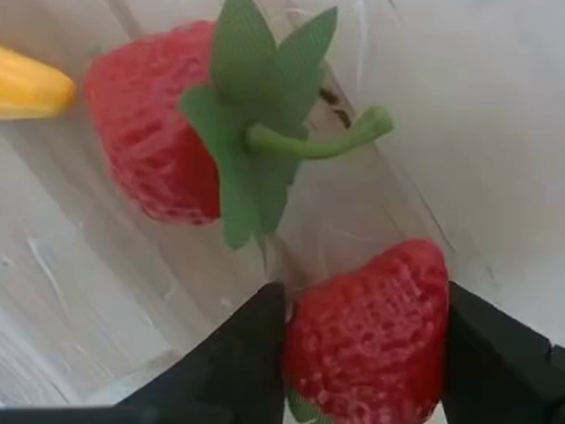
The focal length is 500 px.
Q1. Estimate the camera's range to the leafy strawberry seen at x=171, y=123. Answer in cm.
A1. 7.5

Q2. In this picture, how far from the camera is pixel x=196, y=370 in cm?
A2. 6.8

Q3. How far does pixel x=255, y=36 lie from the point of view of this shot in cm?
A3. 7.6

